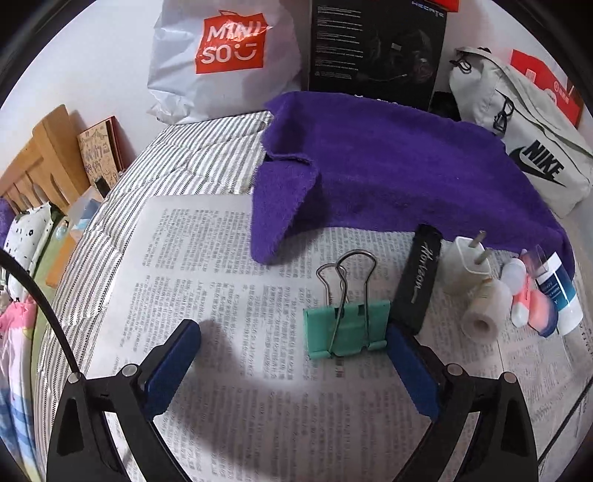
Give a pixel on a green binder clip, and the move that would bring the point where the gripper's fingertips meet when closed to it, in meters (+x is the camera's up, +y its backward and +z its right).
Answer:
[347, 328], offset (-0.001, 0.021, 0.028)

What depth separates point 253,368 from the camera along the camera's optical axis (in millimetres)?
102

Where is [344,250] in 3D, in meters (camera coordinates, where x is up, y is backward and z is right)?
(0.005, -0.143, 0.033)

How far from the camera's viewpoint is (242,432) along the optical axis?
8.2 cm

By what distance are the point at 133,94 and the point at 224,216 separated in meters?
0.520

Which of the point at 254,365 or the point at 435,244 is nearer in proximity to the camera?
the point at 254,365

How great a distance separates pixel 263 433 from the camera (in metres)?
0.082

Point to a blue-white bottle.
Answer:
[562,293]

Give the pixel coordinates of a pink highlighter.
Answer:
[524, 297]

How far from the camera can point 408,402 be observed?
0.088 meters

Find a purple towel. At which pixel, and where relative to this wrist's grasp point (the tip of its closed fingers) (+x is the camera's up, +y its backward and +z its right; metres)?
[389, 174], offset (0.110, -0.054, 0.088)

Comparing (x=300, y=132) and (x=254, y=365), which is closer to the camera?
(x=254, y=365)

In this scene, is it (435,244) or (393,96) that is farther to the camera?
(393,96)

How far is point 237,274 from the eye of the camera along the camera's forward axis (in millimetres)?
132

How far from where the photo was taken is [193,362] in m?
0.102

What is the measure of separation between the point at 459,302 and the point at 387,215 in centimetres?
7.7

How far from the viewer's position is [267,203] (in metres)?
0.124

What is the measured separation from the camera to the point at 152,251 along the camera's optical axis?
141 millimetres

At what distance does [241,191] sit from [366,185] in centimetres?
10.2

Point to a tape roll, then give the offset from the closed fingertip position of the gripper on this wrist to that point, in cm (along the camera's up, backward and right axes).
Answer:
[484, 313], offset (0.4, 4.1, 10.6)

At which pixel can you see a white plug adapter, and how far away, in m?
(465, 265), 0.105 m

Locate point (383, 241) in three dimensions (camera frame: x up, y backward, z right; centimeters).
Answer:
(1.1, -14.7, 6.2)

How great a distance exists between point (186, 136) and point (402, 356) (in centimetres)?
32.5
